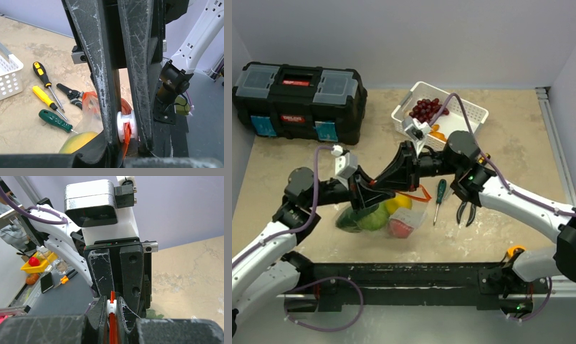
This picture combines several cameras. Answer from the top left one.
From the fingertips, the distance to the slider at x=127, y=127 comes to 6.9 centimeters.
